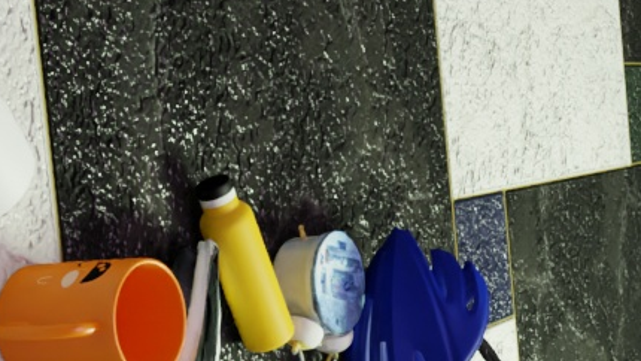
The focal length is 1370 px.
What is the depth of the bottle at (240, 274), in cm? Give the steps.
Opposite edges: (211, 176), (275, 350)
Real size ≈ 14.6 cm
Size in the image = √((275 - 211)² + (350 - 176)²) = 185 px
Distance = focal length × real size / size in the image = 1370 × 14.6 / 185 = 108.1 cm
